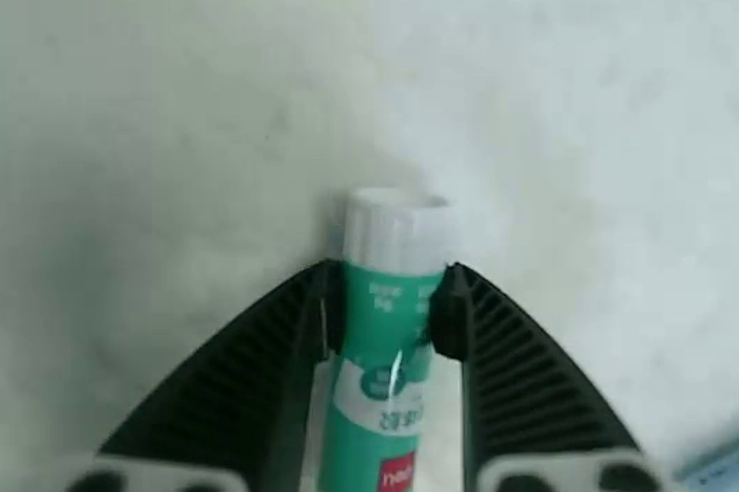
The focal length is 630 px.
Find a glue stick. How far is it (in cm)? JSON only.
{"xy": [398, 230], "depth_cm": 12.5}
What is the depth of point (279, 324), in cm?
11.6
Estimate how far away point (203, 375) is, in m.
0.101
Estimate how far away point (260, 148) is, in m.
0.145
